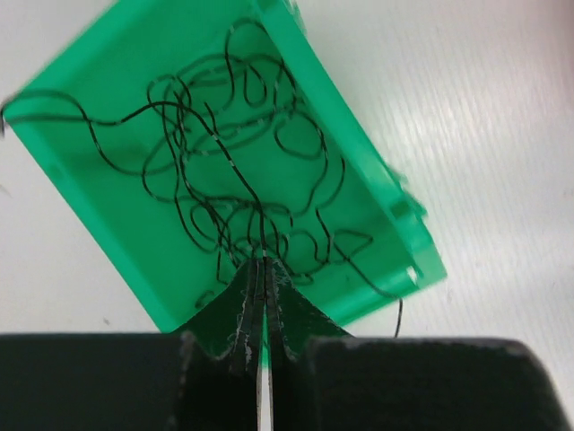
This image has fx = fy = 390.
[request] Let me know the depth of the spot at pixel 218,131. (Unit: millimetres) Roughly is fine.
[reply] 225 mm
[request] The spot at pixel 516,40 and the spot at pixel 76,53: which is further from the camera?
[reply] the spot at pixel 516,40
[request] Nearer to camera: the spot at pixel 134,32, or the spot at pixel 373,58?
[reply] the spot at pixel 134,32
